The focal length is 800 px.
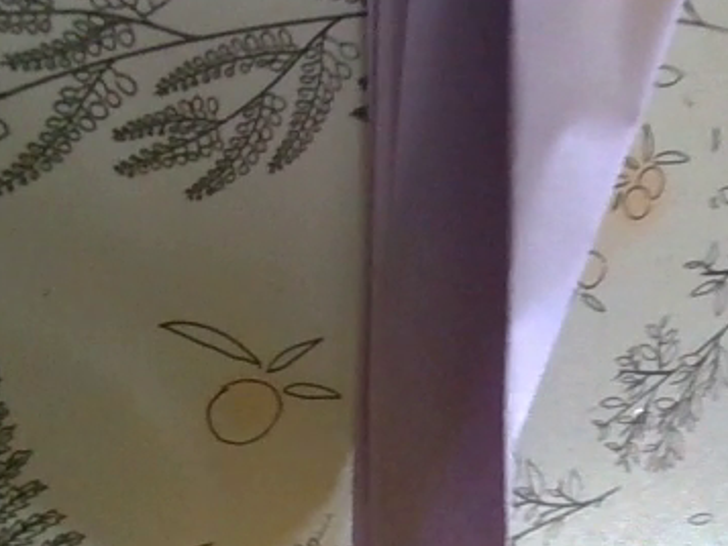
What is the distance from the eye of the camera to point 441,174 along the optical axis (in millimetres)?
100

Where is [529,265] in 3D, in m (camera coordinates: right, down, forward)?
(0.022, -0.001, 0.106)

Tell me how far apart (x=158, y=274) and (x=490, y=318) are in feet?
0.135

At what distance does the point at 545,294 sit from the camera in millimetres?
108

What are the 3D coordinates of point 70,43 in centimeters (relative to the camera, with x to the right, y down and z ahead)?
(-2.8, -2.2, 8.3)

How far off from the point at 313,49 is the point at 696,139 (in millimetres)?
62

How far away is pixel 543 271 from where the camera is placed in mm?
107

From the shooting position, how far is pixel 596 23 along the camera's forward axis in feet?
0.343

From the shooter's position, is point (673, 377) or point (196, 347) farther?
point (673, 377)

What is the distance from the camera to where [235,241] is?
0.300 feet

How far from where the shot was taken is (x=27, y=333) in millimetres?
84

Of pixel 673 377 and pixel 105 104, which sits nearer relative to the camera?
pixel 105 104

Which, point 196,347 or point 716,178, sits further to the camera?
point 716,178

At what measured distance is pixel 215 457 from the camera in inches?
3.66

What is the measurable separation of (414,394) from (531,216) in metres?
0.028

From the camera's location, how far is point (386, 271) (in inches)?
3.88

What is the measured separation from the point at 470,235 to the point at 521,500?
0.040 metres

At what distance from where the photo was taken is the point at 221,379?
92 mm

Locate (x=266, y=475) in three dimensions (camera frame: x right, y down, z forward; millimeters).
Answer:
(-12, 24, 96)

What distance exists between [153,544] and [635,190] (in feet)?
0.263

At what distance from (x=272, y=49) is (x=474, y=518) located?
0.063 meters
